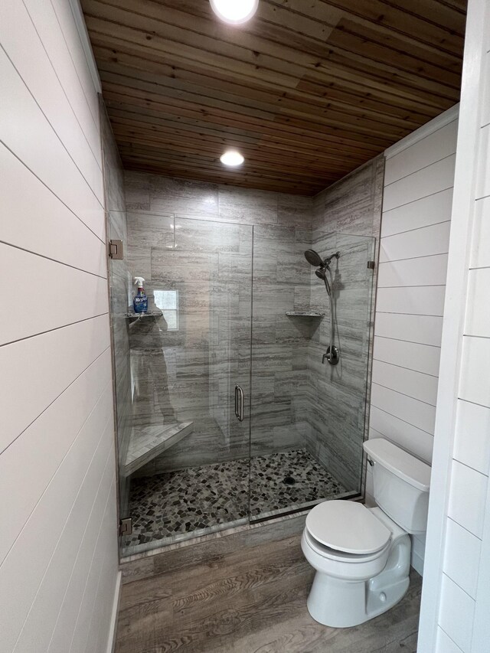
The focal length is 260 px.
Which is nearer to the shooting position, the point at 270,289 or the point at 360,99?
the point at 360,99

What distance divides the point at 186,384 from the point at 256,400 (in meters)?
0.65

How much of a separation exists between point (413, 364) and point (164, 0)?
6.78 ft

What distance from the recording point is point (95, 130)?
119cm

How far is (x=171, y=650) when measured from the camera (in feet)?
4.07

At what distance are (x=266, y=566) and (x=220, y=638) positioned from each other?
1.44 ft

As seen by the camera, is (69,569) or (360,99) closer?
(69,569)

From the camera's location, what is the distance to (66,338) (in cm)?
73

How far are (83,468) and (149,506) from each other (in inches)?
59.1

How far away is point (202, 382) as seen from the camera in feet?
7.84

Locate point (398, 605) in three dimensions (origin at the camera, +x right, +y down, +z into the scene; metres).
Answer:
(0.86, 1.56, 1.48)

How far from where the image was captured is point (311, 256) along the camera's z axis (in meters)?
2.44

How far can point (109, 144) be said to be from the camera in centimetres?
154

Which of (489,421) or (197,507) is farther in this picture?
(197,507)

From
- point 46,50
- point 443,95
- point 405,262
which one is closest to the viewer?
point 46,50

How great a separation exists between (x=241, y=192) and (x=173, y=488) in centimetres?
269

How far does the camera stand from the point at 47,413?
1.96ft

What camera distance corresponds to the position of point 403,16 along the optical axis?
991 mm

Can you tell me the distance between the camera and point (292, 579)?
5.19 ft

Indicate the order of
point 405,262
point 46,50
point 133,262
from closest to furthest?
point 46,50
point 405,262
point 133,262

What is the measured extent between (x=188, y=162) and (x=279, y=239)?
979 mm

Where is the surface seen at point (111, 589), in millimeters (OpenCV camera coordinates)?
(-664, 1306, 1312)

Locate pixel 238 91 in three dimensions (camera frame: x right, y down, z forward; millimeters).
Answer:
(-33, -1182, 1327)
